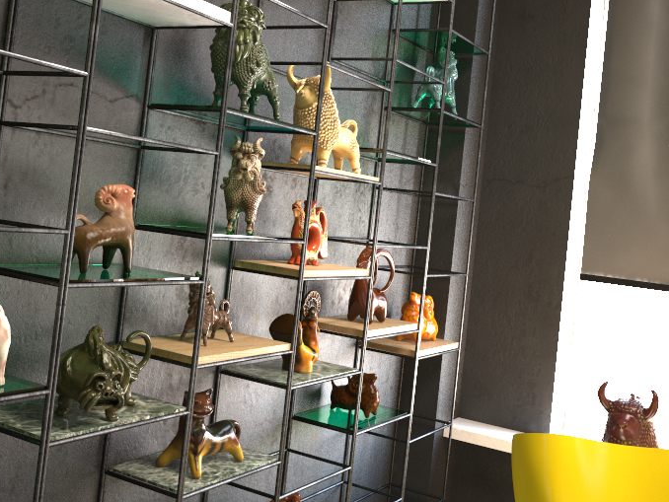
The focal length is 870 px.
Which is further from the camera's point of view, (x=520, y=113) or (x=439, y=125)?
(x=520, y=113)

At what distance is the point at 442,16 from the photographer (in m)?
4.11

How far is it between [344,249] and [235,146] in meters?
1.18

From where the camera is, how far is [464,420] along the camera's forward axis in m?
4.32

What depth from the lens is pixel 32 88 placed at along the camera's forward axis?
6.58 ft

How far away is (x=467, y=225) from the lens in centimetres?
421

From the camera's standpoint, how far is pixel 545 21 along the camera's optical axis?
4.18 metres

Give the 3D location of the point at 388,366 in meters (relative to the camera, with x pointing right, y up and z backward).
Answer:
(0.24, -0.52, -4.03)

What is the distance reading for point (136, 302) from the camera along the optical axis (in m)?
2.45

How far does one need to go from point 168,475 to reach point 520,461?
1104mm

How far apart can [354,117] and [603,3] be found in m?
1.64

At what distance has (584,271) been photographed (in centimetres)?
411

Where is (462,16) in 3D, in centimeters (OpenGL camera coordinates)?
(60, 110, -406)

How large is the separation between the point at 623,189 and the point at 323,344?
1588mm

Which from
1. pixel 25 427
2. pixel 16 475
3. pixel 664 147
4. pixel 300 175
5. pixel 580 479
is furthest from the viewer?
pixel 664 147

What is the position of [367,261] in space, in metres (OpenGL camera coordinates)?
(0.12, -0.04, -3.33)

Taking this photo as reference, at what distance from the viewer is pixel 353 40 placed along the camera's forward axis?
3.39m

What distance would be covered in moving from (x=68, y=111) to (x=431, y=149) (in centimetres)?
231

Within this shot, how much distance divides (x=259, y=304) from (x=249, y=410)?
1.20 feet

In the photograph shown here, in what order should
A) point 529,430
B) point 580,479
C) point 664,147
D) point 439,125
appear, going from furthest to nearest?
point 529,430
point 664,147
point 439,125
point 580,479

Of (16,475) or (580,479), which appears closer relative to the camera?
(16,475)

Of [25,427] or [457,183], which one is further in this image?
[457,183]

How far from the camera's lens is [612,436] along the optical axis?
11.1 feet
